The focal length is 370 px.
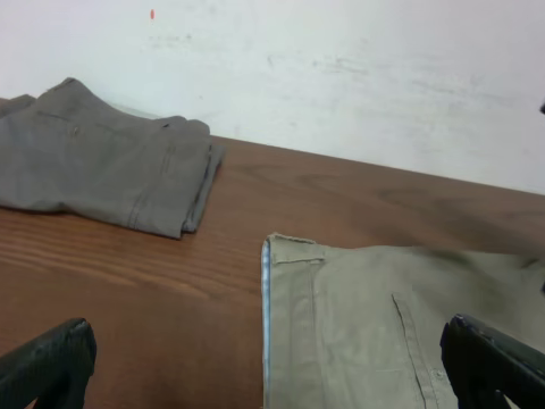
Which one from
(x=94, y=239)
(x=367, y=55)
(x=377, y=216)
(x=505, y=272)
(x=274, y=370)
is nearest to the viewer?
(x=274, y=370)

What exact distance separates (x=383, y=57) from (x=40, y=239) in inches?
19.22

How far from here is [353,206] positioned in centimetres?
49.5

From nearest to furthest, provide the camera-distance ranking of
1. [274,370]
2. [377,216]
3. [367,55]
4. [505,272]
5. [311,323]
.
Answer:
[274,370] < [311,323] < [505,272] < [377,216] < [367,55]

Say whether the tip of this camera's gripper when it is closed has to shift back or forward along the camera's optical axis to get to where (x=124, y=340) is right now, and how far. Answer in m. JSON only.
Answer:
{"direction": "forward", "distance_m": 0.176}

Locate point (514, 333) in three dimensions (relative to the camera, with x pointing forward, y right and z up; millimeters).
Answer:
(342, 226, -120)

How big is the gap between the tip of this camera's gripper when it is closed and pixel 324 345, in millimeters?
215

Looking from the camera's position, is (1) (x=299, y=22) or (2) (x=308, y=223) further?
(1) (x=299, y=22)

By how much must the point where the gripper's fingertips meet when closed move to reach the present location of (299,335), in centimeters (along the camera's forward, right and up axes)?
(20.1, 2.3, -7.2)

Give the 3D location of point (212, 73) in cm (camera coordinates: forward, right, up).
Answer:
(55.7, -9.1, 19.8)

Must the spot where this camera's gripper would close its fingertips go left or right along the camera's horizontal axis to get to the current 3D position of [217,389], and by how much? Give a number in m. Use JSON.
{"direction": "left", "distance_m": 0.036}

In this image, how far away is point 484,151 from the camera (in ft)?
1.962

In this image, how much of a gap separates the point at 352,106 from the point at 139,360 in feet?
1.514

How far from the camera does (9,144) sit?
1.346 feet

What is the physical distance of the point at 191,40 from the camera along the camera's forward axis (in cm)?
53.4

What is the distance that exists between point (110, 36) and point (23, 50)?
14.5cm

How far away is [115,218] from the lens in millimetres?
368

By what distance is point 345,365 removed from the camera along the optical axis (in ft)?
0.922

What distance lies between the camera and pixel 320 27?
51.5 cm

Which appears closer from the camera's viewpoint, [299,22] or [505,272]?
[505,272]

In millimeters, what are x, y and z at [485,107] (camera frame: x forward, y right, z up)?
(560, 324, 148)

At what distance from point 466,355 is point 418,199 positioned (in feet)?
1.612

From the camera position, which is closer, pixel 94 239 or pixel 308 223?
pixel 94 239

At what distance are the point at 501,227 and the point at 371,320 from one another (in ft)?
1.025

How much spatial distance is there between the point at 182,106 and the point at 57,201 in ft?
0.922

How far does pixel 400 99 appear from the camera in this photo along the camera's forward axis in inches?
22.09

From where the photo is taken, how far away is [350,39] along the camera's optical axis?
1.707ft
